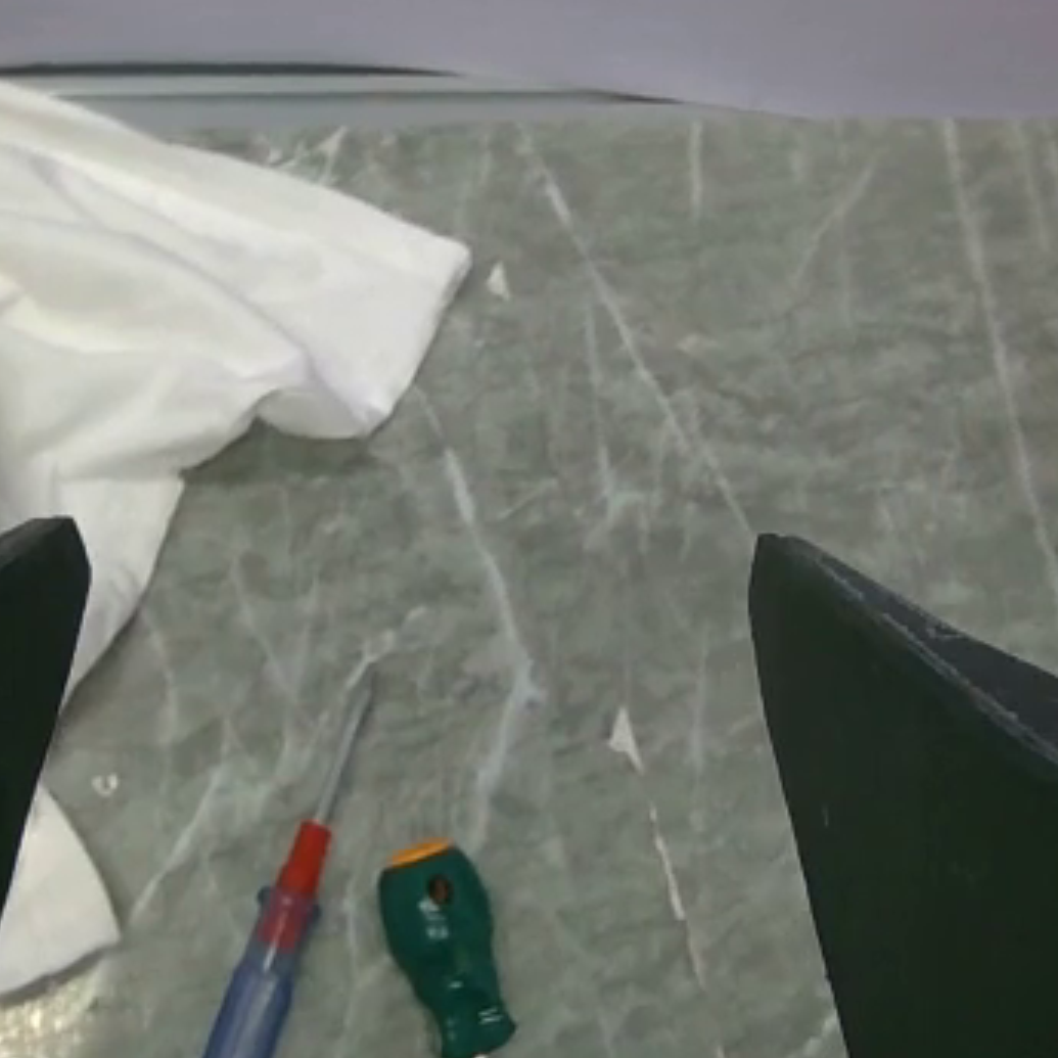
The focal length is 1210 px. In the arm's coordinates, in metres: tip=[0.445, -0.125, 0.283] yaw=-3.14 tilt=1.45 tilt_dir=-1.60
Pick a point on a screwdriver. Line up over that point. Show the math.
Screwdriver: pixel (259, 998)
Spot straight below the gripper: (252, 916)
Offset right in the picture ≈ 0.004 m
Offset up in the picture ≈ -0.023 m
Picture right, in the arm's axes = (cos(yaw), sin(yaw)) = (cos(-3.14), sin(-3.14)) = (-1.000, -0.002)
Picture up, in the arm's axes = (-sin(yaw), cos(yaw)) = (0.002, -1.000)
Move = offset right × picture right + offset up × picture up = 0.004 × (-1.000, -0.002) + (-0.023) × (0.002, -1.000) = (-0.004, 0.023) m
Target = tip + move = (0.445, -0.125) + (-0.004, 0.023) = (0.441, -0.102) m
Length of the move = √((-0.004)² + 0.023²) = 0.023 m
Lined up already (within 0.02 m)? 0.023 ≥ 0.02, so no
